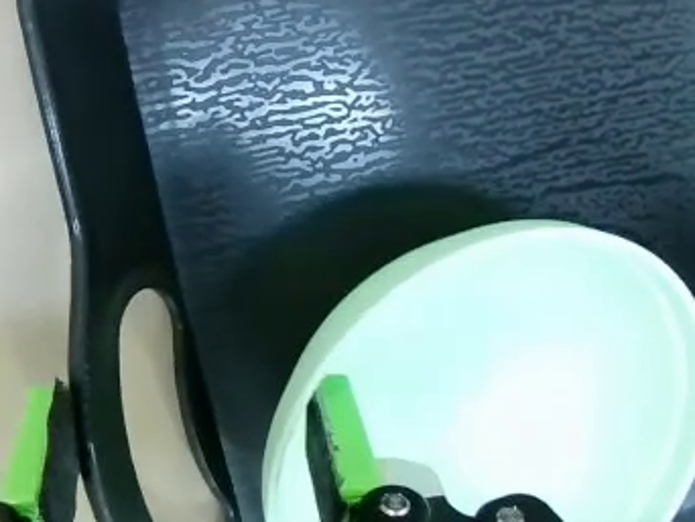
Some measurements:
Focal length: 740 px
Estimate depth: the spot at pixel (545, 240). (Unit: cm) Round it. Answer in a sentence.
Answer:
The camera is separated from the spot at pixel (545, 240) by 17 cm.
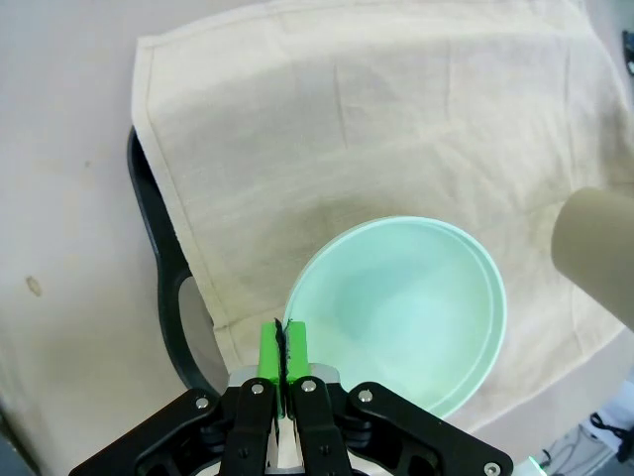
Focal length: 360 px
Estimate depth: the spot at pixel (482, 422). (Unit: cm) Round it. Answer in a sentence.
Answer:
The camera is separated from the spot at pixel (482, 422) by 26 cm.
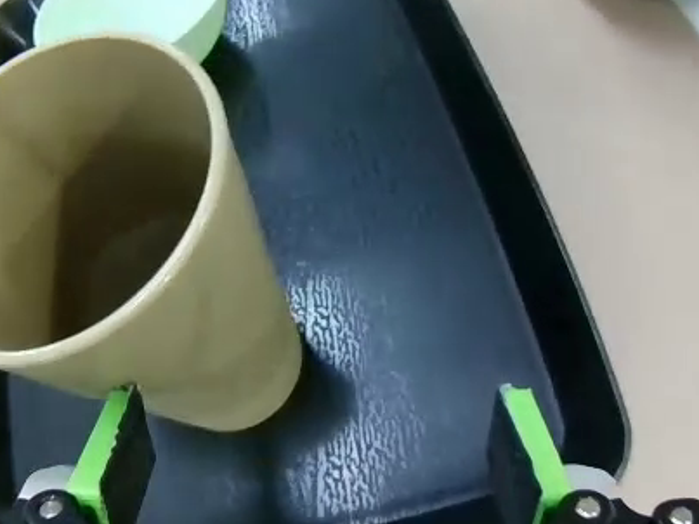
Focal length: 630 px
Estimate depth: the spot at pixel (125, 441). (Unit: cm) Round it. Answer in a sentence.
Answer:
The camera is separated from the spot at pixel (125, 441) by 12 cm.
